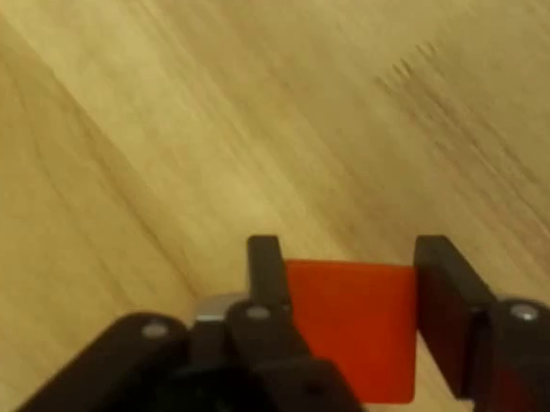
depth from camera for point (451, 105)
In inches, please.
I'd say 9.2 inches.
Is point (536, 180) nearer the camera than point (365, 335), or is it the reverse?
Point (365, 335) sits closer.
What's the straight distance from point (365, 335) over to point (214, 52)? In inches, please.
That's roughly 4.2 inches.
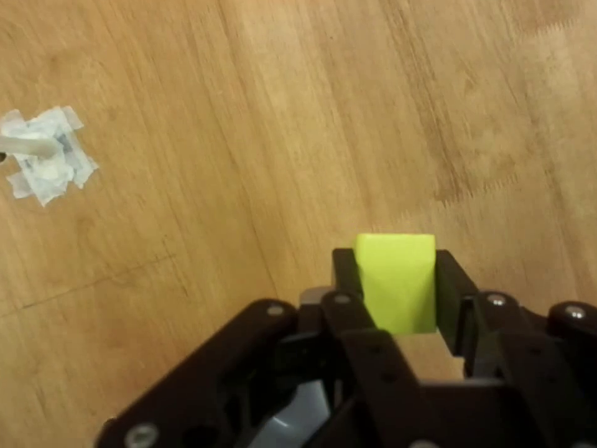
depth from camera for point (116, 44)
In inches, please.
I'd say 9.6 inches.
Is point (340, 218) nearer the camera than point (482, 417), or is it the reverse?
Point (482, 417) sits closer.
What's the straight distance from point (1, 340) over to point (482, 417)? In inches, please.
That's roughly 9.9 inches.
